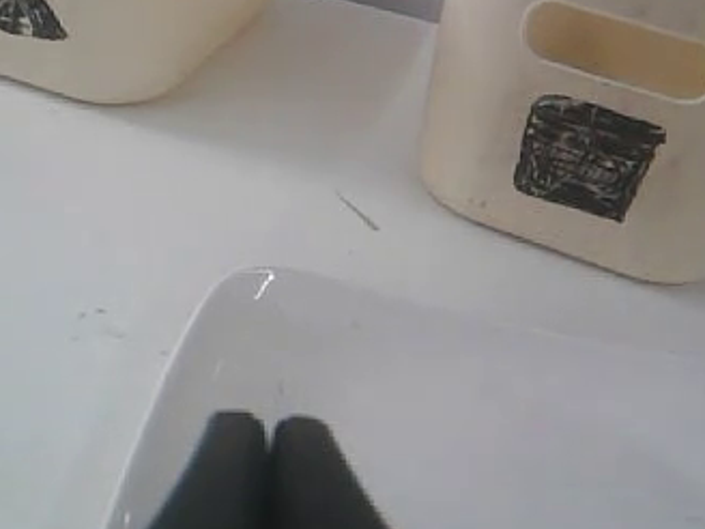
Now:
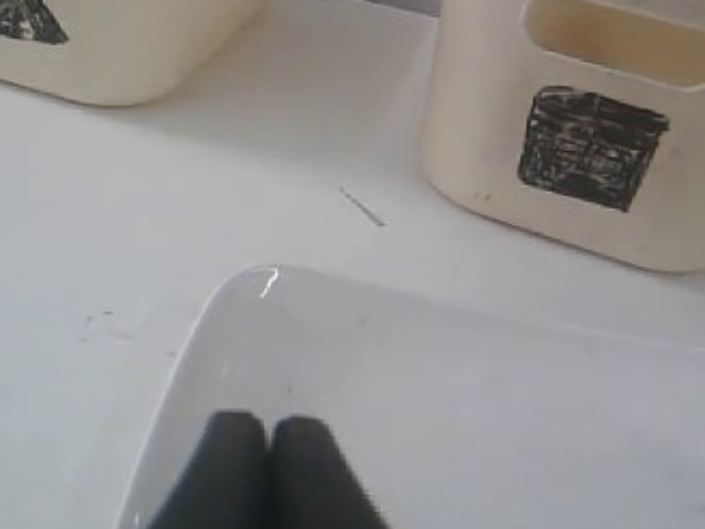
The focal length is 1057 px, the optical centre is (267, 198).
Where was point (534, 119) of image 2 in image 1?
[530, 127]
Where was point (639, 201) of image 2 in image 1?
[634, 211]
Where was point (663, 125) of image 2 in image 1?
[659, 137]
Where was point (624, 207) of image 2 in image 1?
[619, 217]
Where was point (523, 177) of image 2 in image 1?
[519, 185]
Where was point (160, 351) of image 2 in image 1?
[152, 350]
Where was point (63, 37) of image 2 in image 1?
[62, 34]
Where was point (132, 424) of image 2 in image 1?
[123, 423]
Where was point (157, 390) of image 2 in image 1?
[149, 389]
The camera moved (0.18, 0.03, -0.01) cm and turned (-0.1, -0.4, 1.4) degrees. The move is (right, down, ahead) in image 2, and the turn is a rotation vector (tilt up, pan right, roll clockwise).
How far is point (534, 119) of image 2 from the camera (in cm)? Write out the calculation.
Match in image 1: (530, 127)
Lens distortion: small
Without the rotation = (530, 127) rotated by (0.1, 0.4, -1.4) degrees = (536, 119)
Shift in x = 536 - 534 = 2 px, too small to triangulate
Depth ≈ 46.1 cm
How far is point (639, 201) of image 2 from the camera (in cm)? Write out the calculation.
Match in image 1: (634, 211)
Lens distortion: small
Without the rotation = (634, 211) rotated by (0.1, 0.4, -1.4) degrees = (642, 200)
Shift in x = 642 - 639 = 3 px, too small to triangulate
Depth ≈ 46.4 cm
